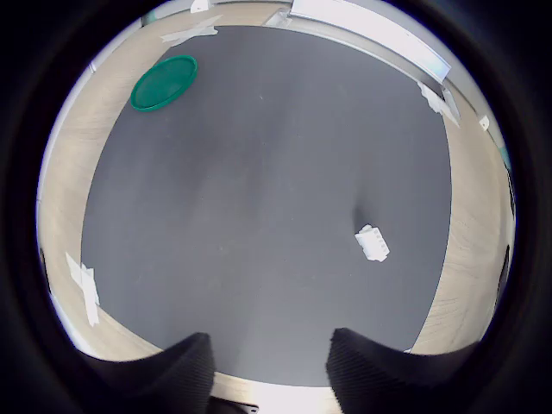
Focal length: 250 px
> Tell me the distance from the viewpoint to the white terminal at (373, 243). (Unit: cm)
Close to 16.7 centimetres.
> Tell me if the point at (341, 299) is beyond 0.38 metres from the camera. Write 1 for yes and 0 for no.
0
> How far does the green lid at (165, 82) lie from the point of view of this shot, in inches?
About 7.5 inches.
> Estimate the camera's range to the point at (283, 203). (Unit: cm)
The depth is 18.4 centimetres.
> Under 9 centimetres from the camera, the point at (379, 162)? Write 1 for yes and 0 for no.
0
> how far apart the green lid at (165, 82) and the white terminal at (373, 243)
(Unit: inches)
Estimated: 10.0 inches.
